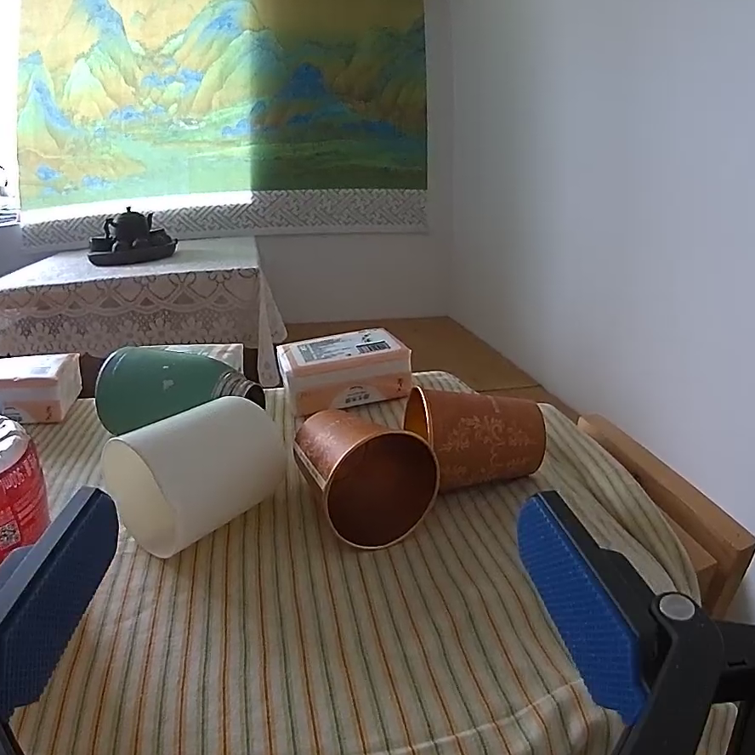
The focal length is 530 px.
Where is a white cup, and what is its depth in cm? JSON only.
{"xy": [178, 476], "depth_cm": 26.4}
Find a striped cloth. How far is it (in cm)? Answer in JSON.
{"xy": [272, 691], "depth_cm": 19.6}
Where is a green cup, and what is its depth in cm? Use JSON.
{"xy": [140, 384], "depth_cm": 37.7}
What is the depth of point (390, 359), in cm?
46.8
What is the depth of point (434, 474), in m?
0.302
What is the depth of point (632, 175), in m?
0.876
